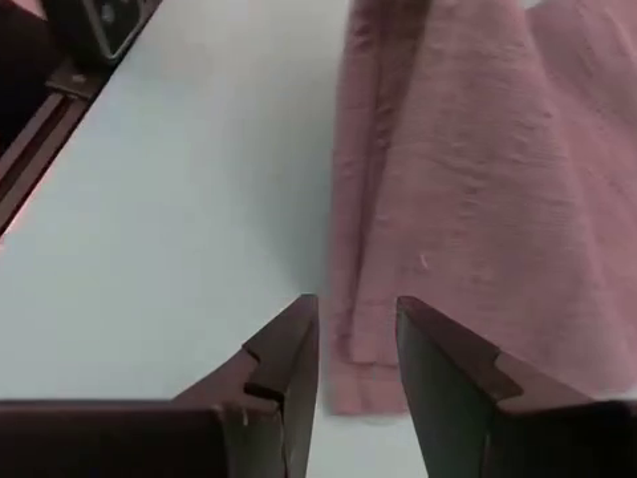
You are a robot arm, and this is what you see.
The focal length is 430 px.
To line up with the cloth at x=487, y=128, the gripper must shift right.
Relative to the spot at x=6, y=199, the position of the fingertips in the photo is lower.
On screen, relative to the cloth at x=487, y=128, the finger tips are lower.
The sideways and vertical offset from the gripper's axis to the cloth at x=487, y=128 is 59 millimetres to the right and 38 millimetres up.
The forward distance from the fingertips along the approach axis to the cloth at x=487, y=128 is 81 millimetres.
